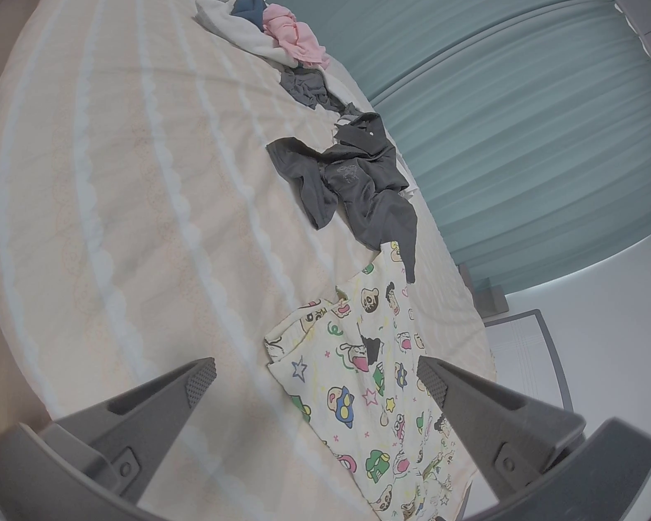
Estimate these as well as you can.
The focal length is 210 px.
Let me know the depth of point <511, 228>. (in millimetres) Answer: That's 1205 millimetres.
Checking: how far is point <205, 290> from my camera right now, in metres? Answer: It's roughly 0.162 metres from the lens.
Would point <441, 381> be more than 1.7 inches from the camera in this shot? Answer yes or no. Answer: yes
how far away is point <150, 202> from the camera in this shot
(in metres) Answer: 0.143 metres or so.
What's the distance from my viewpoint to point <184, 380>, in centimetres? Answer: Roughly 6.7 centimetres.
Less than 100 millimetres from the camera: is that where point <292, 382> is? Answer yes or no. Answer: no
